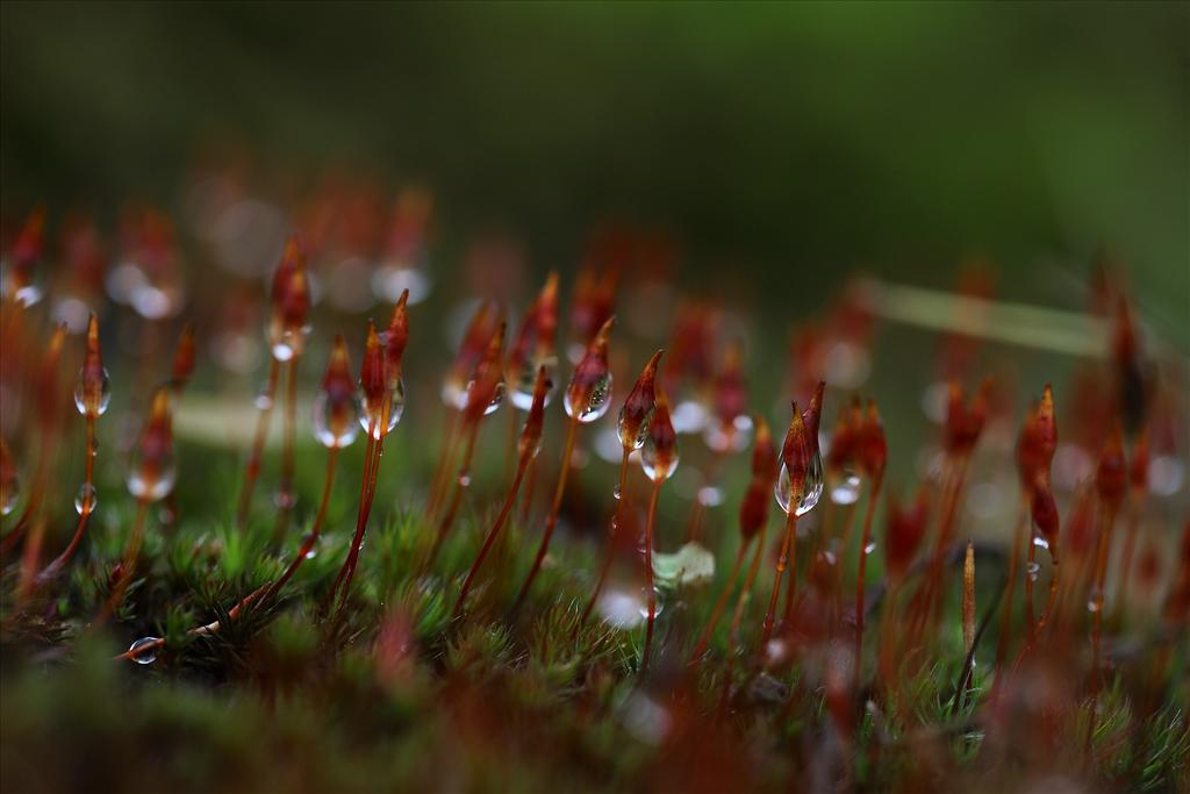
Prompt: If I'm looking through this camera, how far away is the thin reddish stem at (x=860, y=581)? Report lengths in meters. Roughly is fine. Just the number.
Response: 0.07

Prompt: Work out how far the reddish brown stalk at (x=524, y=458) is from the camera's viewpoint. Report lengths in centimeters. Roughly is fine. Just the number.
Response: 7

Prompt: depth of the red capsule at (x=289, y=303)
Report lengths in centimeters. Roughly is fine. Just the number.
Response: 8

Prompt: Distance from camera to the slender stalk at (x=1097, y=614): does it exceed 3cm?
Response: Yes

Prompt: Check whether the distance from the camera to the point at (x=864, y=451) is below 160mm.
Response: Yes

